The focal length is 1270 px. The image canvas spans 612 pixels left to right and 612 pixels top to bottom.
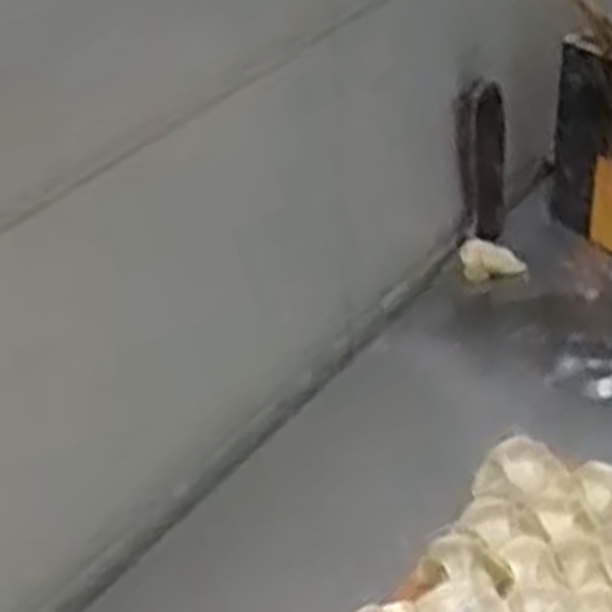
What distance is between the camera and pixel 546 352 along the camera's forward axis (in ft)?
2.644

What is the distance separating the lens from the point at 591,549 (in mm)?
599

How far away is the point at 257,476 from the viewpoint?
726 mm

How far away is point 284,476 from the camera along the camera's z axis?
73.0 centimetres

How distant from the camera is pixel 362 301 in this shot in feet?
2.622

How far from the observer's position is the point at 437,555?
1.995 ft
